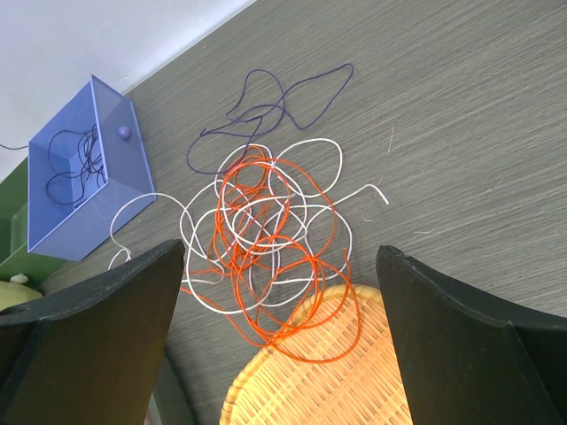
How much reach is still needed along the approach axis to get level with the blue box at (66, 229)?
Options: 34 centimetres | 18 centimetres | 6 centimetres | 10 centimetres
18 centimetres
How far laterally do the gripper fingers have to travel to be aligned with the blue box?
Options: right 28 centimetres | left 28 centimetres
left 28 centimetres
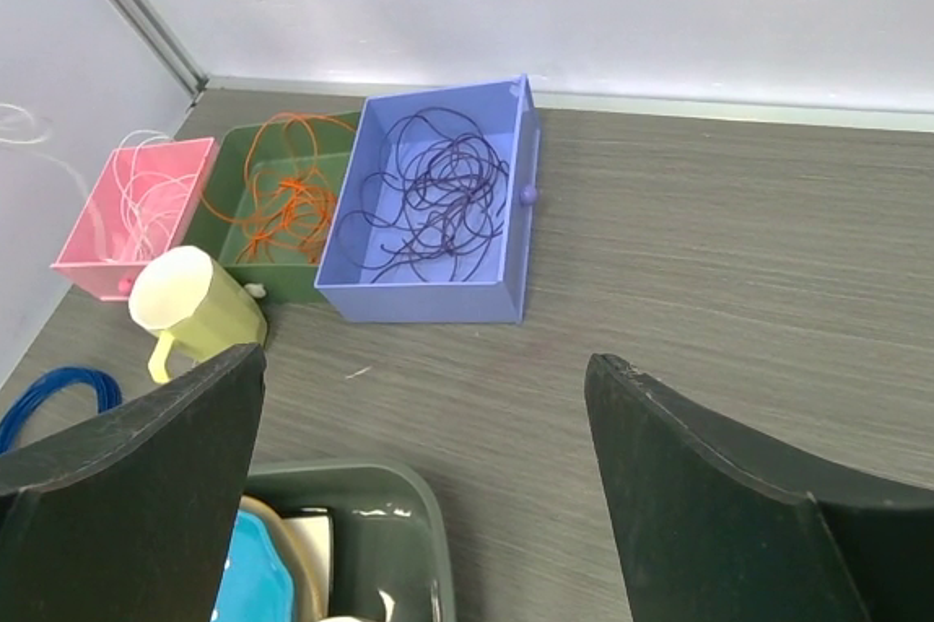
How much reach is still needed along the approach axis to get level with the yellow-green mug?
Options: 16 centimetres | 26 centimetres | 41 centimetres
26 centimetres
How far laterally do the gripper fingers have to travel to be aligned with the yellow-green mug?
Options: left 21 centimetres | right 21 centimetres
left 21 centimetres
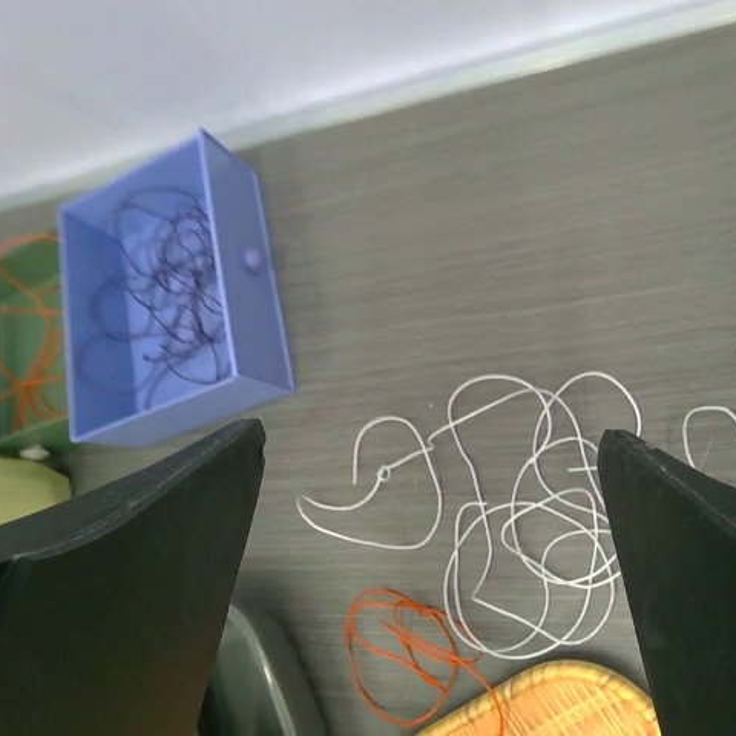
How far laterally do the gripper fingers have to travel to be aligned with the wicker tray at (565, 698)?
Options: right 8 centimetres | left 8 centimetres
right 8 centimetres
